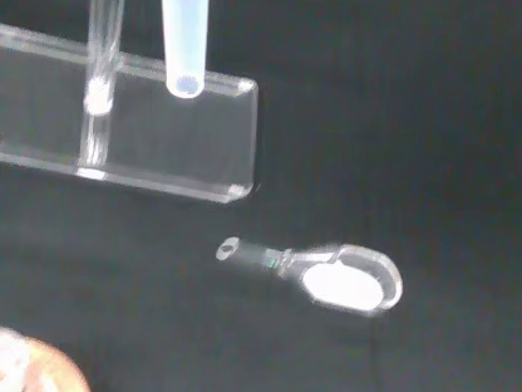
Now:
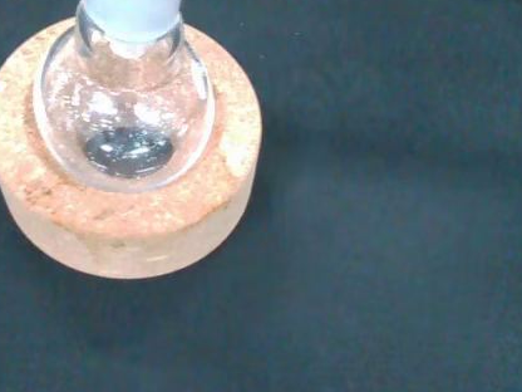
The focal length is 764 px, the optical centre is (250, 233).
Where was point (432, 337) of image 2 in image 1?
out of view
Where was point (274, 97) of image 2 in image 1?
[110, 380]
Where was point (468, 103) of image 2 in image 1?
[245, 384]
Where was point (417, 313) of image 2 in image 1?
out of view
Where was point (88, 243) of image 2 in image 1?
out of view
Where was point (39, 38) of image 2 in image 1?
out of view
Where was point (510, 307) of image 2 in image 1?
out of view
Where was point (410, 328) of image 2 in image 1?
out of view
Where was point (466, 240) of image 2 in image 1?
out of view
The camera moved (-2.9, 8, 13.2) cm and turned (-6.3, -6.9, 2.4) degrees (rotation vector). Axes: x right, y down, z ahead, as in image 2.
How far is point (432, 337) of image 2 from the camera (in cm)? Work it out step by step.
Match in image 1: out of view, so can't triangulate
Estimated depth ≈ 23.2 cm
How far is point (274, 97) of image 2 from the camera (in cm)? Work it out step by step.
Match in image 1: (110, 380)
Lens distortion: small
Without the rotation = (110, 380) rotated by (6.3, 6.9, -2.4) degrees = (209, 296)
Parallax in y = 296 − 97 = 199 px
Pixels from centre = 296 − 233 = 63 px
Depth = (focal length × move down − pixels from centre × move ahead) / parallax = (764 × 8 − 63 × 13.2) / 199 = (6112 − 831.6) / 199 = 5280.4 / 199 = 26.5 cm
